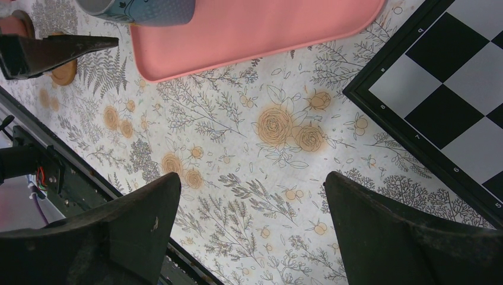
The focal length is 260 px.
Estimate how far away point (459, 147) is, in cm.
18.8
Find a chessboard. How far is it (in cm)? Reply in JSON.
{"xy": [426, 87], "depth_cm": 19.2}
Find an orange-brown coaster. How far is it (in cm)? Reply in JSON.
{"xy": [63, 73], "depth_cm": 45.2}
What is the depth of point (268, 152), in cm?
28.9
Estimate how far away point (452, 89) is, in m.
0.185
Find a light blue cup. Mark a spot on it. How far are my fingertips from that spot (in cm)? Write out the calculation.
Where the fingertips would meet: at (252, 177), depth ≈ 14.9 cm
Light blue cup: at (152, 13), depth ≈ 26.3 cm
Forward = object depth − fingertip depth = 26.3 − 14.9 = 11.4 cm
Right of the fingertips ≈ -10.4 cm
Down from the fingertips ≈ -15.5 cm
Distance = √(forward² + right² + down²) = √(11.4² + (-10.4)² + (-15.5)²) = 21.9 cm
